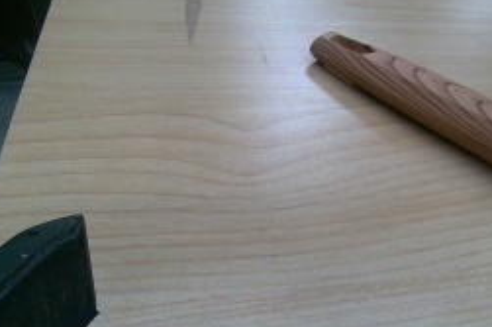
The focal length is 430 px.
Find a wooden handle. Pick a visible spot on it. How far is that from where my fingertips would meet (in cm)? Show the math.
Where the fingertips would meet: at (296, 231), depth ~ 11.2 cm
Wooden handle: at (483, 126), depth ~ 15.7 cm
Forward = object depth - fingertip depth = 15.7 - 11.2 = 4.5 cm
Right of the fingertips ~ 7.3 cm
Down from the fingertips ~ -3.8 cm
Total distance = sqrt(forward**2 + right**2 + down**2) = sqrt(4.5**2 + 7.3**2 + (-3.8)**2) = 9.4 cm
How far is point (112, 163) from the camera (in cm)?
15.6
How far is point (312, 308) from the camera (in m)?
0.126
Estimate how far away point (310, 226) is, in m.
0.144
